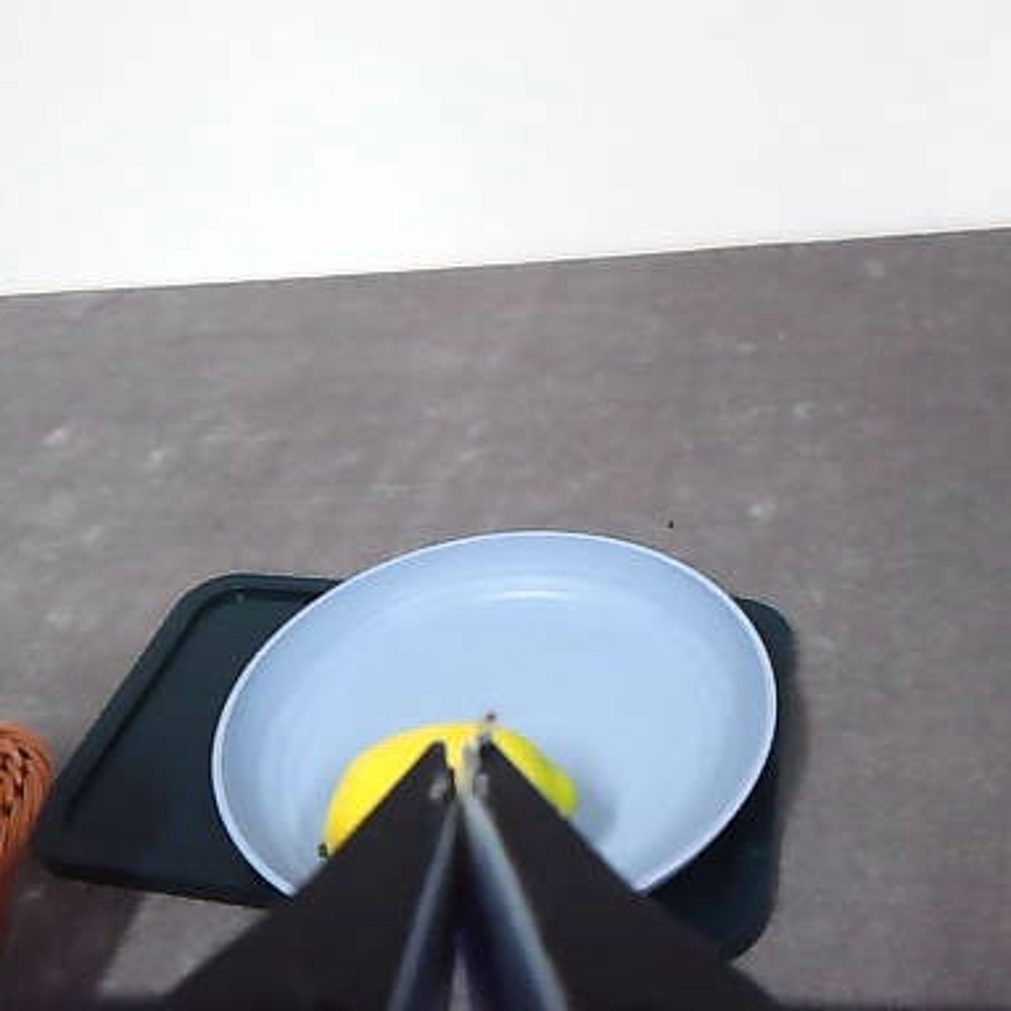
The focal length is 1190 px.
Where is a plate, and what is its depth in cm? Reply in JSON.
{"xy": [603, 650], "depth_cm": 46.5}
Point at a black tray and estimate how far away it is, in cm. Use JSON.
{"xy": [133, 822], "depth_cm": 44.9}
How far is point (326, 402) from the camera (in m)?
0.694
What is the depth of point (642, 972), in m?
0.083
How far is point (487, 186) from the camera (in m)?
0.780
